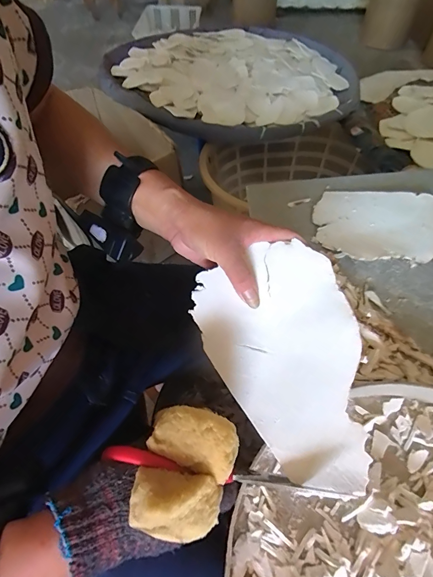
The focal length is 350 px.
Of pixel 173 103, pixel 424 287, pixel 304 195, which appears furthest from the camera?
pixel 173 103

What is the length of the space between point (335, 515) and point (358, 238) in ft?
1.10

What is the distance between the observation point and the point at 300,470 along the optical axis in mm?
265

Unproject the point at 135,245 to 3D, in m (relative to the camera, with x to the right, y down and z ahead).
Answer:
(-0.083, -0.044, 0.357)

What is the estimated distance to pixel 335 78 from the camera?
4.267 feet

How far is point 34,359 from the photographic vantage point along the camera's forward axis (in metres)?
0.25

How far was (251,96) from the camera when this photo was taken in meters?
1.18

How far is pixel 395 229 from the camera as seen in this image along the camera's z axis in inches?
18.95

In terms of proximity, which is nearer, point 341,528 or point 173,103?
point 341,528

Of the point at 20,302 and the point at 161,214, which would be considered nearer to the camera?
the point at 20,302

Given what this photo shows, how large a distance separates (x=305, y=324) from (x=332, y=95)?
1152mm

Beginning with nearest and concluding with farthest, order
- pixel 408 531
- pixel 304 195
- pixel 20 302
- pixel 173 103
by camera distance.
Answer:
pixel 20 302
pixel 408 531
pixel 304 195
pixel 173 103

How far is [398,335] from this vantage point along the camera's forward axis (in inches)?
15.68

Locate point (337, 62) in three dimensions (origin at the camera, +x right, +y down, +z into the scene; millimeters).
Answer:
(486, -904, 1393)

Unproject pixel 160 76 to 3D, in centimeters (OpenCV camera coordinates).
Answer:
(-19.9, -75.0, 123.0)

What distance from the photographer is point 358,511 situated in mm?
296

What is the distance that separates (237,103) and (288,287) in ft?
3.42

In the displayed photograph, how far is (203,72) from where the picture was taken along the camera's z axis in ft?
4.25

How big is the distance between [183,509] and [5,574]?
0.351 feet

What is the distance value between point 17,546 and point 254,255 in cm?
27.2

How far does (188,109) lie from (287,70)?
45.5cm

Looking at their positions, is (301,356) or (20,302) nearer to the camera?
(20,302)

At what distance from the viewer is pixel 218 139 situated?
1051mm
